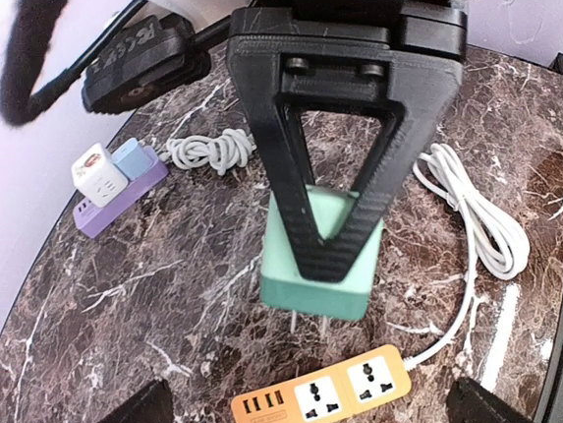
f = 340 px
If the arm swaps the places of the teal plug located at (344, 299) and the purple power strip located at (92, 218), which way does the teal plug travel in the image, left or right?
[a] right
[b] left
b
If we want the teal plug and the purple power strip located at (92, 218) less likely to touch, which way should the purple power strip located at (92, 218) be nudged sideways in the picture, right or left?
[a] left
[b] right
a
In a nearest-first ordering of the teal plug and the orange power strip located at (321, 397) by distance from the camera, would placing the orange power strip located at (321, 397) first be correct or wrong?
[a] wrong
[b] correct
a
